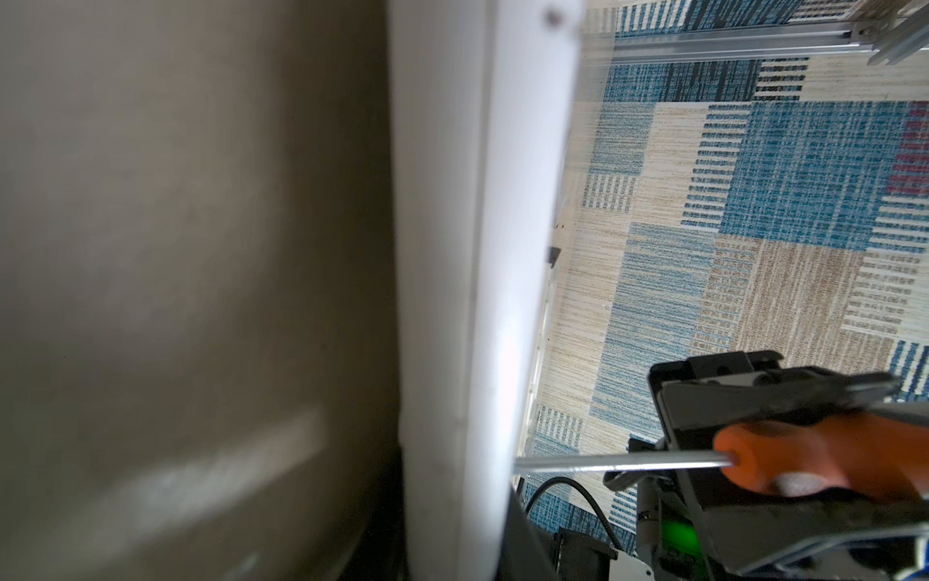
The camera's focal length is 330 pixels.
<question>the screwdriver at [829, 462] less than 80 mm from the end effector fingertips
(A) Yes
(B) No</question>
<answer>(B)</answer>
